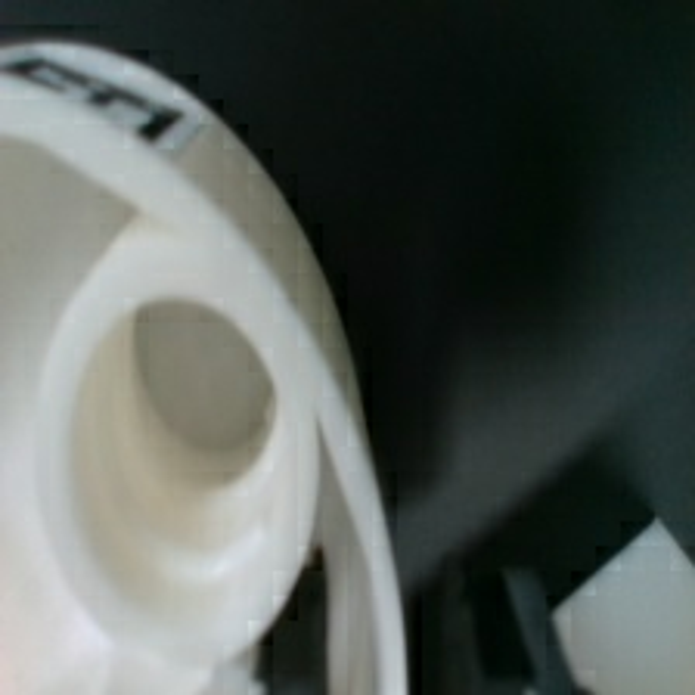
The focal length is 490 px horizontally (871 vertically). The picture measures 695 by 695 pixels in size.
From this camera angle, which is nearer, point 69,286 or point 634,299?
point 69,286

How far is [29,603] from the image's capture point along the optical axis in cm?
8.2

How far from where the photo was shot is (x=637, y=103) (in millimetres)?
89

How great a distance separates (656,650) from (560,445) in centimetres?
2.6

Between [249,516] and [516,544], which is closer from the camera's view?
[249,516]

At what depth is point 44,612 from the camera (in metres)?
0.08

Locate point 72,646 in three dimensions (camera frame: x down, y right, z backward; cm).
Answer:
(2.9, -4.8, -8.4)

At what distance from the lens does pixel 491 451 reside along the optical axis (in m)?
0.10

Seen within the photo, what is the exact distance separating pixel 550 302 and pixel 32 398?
0.295 ft

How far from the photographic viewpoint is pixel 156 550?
7.6cm

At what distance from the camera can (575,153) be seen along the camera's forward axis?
0.293 feet

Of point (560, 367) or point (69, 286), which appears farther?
point (560, 367)

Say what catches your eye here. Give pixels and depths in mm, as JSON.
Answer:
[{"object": "seat", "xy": [125, 497], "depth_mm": 76}]

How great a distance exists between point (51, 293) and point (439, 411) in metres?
0.07

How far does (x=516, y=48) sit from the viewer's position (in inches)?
3.32

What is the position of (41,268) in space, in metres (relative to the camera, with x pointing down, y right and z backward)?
(-0.006, -0.045, -0.072)

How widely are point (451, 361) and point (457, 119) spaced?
25 mm

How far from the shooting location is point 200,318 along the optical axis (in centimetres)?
8.6
